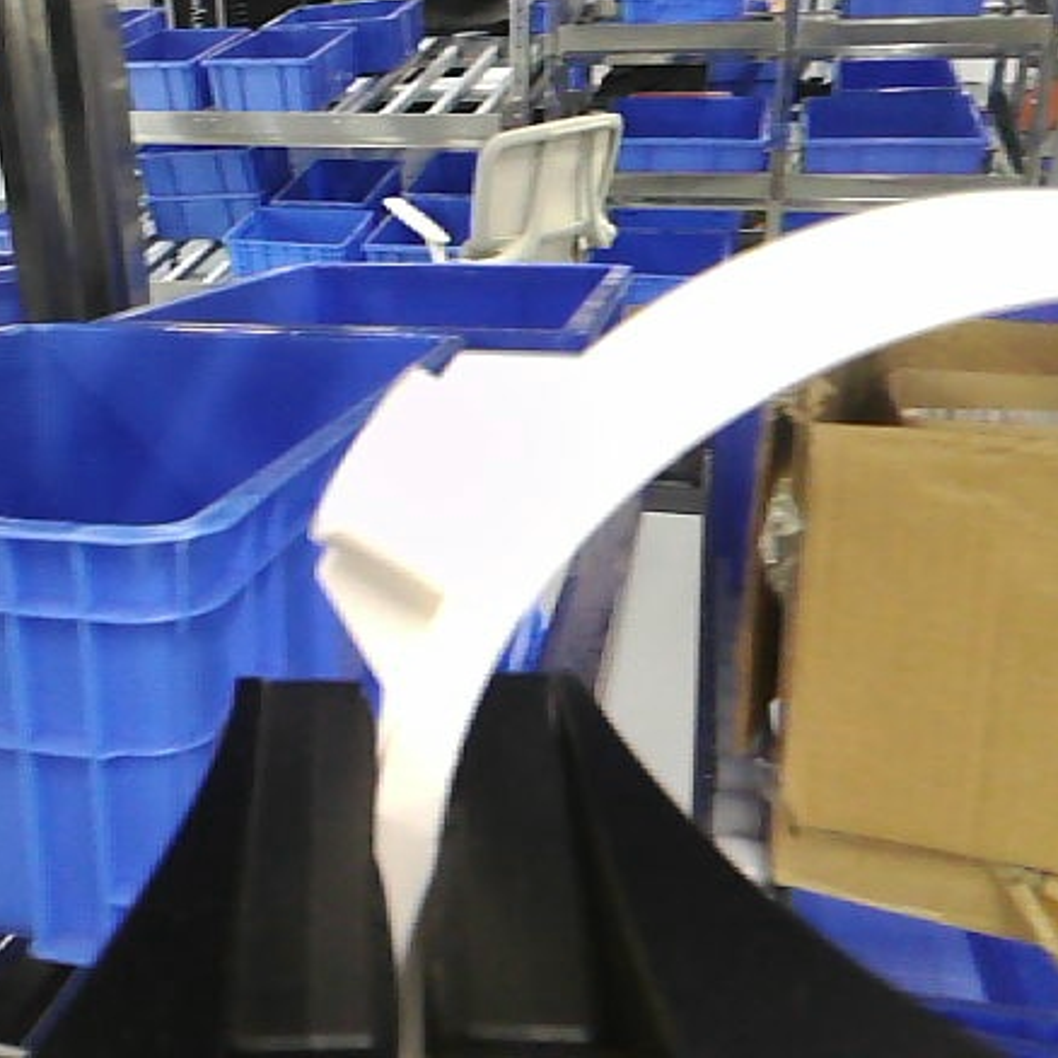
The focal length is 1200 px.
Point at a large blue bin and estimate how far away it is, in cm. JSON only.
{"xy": [493, 307], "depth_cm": 118.1}
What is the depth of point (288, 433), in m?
0.789
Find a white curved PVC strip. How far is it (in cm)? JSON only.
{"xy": [484, 472], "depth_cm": 10.6}
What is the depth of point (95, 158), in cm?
100.7
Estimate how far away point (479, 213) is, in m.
2.300
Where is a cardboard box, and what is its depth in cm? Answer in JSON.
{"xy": [967, 653], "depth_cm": 42.5}
